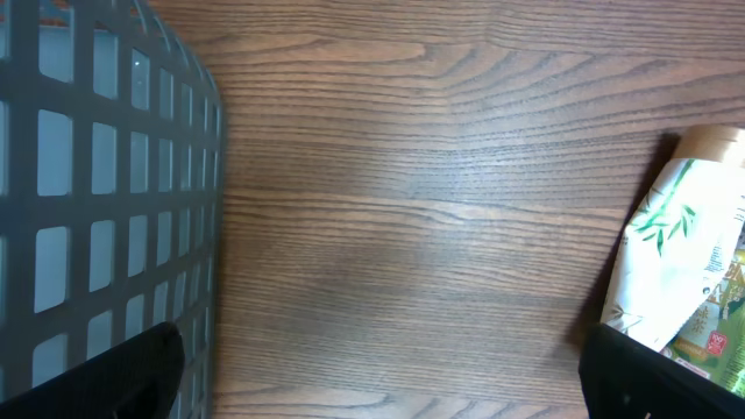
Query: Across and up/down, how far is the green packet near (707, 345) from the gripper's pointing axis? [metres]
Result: You'd move 0.236 metres to the right and 0.130 metres down.
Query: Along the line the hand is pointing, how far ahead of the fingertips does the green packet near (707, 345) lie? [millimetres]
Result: Estimated 126 millimetres.
